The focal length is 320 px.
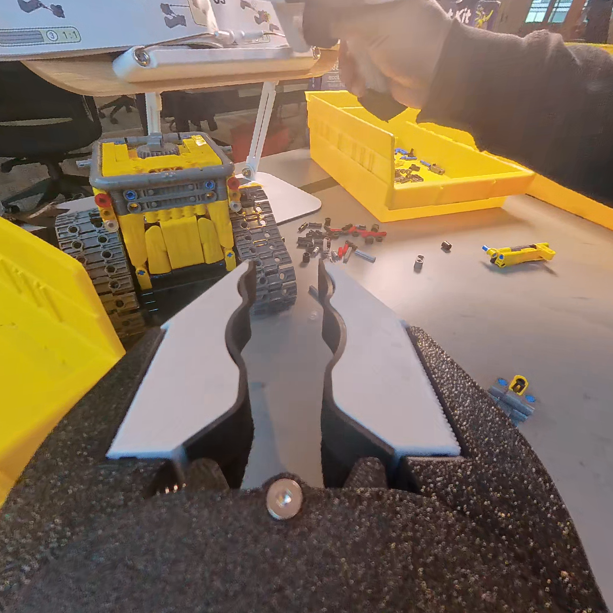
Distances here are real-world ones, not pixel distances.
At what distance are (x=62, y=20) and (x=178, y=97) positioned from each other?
1.87 m

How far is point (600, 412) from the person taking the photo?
216mm

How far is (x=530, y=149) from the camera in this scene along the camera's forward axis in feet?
0.88

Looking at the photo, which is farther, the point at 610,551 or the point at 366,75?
the point at 366,75

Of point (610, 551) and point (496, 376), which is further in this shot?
point (496, 376)

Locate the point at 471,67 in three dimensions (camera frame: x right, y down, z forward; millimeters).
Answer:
(123, -181, 240)

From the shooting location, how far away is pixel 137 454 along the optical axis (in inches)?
2.44

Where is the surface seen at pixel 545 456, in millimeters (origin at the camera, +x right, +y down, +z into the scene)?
(137, 86, 193)

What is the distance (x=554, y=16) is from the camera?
4080 mm

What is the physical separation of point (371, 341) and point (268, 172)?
49.5cm

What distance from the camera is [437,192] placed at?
371 mm

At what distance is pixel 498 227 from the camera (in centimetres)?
40.5

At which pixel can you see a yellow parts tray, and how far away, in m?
(447, 201), 0.385 m

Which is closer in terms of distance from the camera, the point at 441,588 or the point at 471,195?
the point at 441,588

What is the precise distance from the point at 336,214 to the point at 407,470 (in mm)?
381

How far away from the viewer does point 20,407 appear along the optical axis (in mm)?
191

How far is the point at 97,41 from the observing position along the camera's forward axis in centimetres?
21.0

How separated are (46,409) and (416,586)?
0.538 ft

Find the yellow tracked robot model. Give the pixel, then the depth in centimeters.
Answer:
[164, 213], 20.5 centimeters

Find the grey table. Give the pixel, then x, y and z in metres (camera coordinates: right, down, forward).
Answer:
(530, 328), at (0.183, 0.017, 0.271)
